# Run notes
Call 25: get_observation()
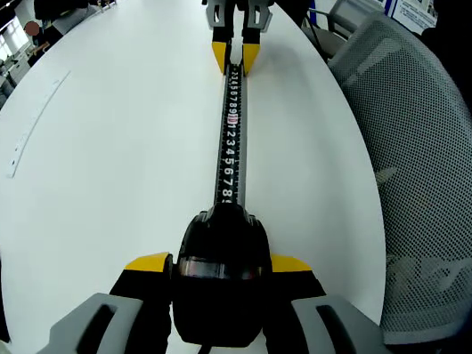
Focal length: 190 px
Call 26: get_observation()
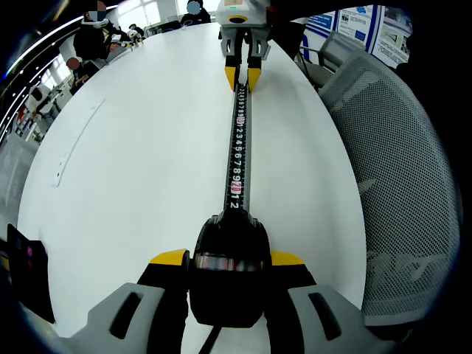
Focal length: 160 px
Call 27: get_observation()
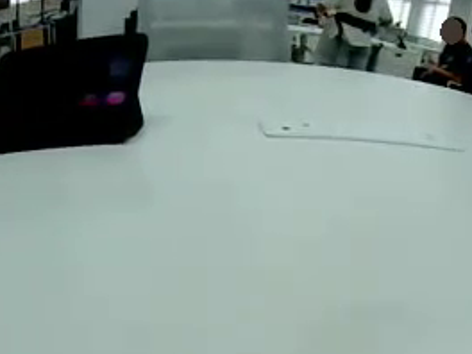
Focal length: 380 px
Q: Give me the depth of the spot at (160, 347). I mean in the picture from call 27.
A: 7.2 inches
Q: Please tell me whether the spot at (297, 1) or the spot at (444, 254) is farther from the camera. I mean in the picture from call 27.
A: the spot at (297, 1)
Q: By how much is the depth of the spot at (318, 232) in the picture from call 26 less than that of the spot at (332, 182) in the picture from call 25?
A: 1.1 inches
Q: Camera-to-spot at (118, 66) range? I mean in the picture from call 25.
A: 10.4 inches
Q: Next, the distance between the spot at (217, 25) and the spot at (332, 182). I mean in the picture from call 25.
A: 9.6 inches
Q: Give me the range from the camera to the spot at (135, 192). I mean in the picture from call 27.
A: 13.2 inches
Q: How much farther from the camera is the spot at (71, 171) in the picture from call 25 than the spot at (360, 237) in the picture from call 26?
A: 1.0 inches
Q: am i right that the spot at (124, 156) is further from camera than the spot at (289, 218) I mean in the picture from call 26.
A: yes
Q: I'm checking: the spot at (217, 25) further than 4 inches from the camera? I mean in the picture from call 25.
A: yes
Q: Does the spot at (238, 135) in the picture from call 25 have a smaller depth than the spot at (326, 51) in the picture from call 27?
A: yes
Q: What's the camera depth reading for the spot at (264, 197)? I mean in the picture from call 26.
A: 6.9 inches
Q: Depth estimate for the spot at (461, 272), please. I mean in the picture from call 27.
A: 9.6 inches
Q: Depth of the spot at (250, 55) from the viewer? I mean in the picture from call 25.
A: 8.4 inches
